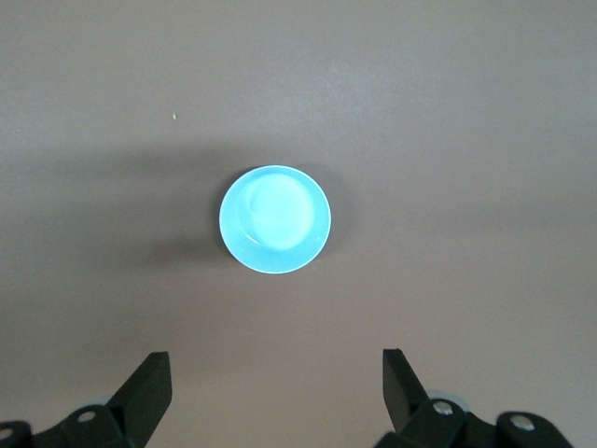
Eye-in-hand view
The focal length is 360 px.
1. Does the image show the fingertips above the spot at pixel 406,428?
yes
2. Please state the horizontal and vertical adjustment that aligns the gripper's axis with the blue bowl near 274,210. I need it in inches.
0.7 inches left / 1.8 inches up
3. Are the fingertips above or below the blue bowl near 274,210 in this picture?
below
